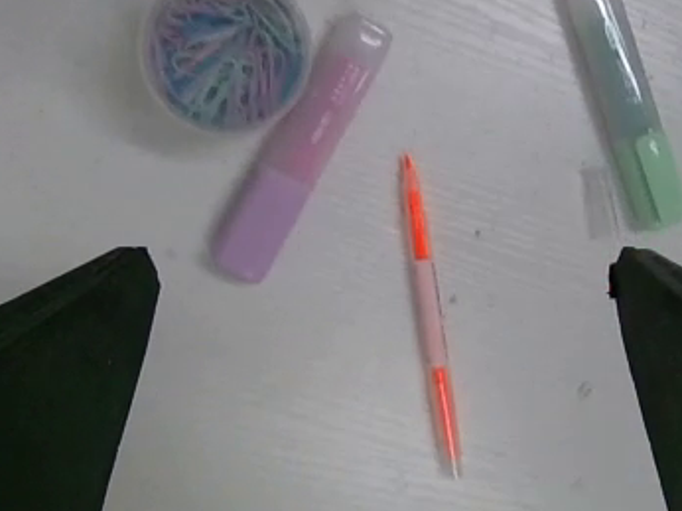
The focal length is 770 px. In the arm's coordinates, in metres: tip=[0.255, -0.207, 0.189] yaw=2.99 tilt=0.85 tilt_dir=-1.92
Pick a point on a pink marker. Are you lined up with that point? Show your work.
Pink marker: at (300, 146)
Spot straight below the gripper: (309, 194)
Offset right in the picture ≈ -0.004 m
Offset up in the picture ≈ 0.020 m
Picture right, in the arm's axes = (cos(yaw), sin(yaw)) = (cos(2.99), sin(2.99)) = (-0.989, 0.151)
Picture up, in the arm's axes = (-sin(yaw), cos(yaw)) = (-0.151, -0.989)
Move = offset right * picture right + offset up * picture up = -0.004 * (-0.989, 0.151) + 0.020 * (-0.151, -0.989) = (0.001, -0.020) m
Goal = tip + move = (0.255, -0.207) + (0.001, -0.020) = (0.256, -0.227) m
Distance to move = sqrt(0.001^2 + (-0.020)^2) = 0.02002 m
Lined up (within 0.02 m)? 0.02002 >= 0.02, so no
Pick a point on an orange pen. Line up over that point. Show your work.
Orange pen: at (414, 212)
Spot straight below the gripper: (309, 194)
Offset right in the picture ≈ 0.045 m
Offset up in the picture ≈ -0.009 m
Picture right, in the arm's axes = (cos(yaw), sin(yaw)) = (cos(2.99), sin(2.99)) = (-0.989, 0.151)
Picture up, in the arm's axes = (-sin(yaw), cos(yaw)) = (-0.151, -0.989)
Move = offset right * picture right + offset up * picture up = 0.045 * (-0.989, 0.151) + (-0.009) * (-0.151, -0.989) = (-0.043, 0.016) m
Goal = tip + move = (0.255, -0.207) + (-0.043, 0.016) = (0.212, -0.191) m
Distance to move = sqrt((-0.043)^2 + 0.016^2) = 0.046 m
Lined up before moving (within 0.02 m)? 0.046 >= 0.02, so no
